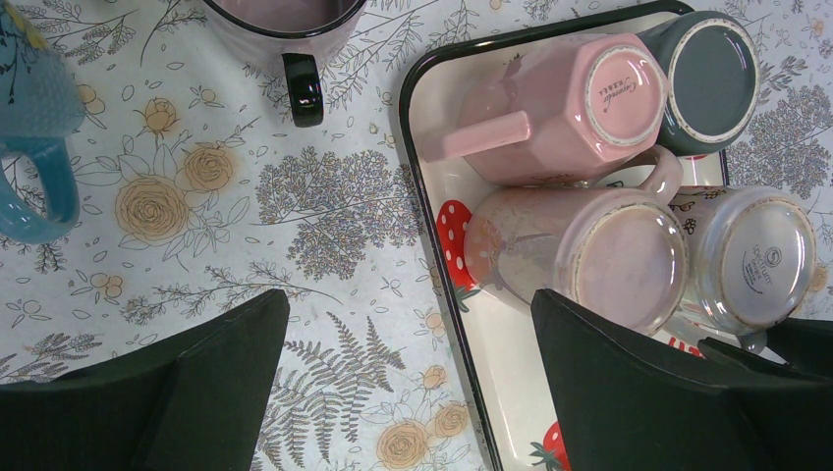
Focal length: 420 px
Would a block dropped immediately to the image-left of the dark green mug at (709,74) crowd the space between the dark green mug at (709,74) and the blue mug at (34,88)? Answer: yes
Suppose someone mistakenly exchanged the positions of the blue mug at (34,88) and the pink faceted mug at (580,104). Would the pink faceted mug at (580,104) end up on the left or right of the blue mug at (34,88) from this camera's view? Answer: left
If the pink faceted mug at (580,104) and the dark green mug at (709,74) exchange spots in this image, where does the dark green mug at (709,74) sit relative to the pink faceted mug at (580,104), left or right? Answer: left
